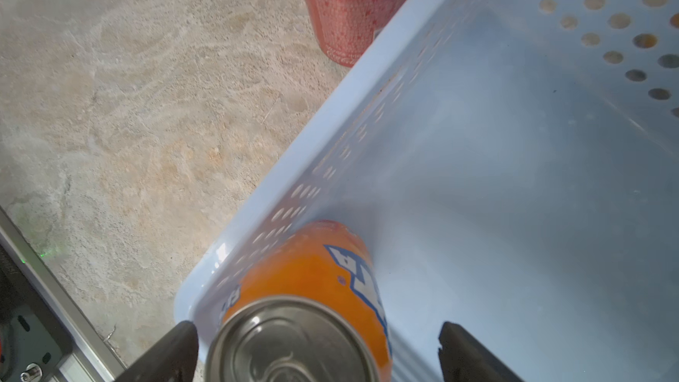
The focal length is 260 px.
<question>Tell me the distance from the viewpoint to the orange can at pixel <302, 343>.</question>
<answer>Maybe 7.7 cm.</answer>
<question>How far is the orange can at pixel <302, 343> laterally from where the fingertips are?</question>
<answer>0.5 cm left to line up with the orange can at pixel <302, 343>.</answer>
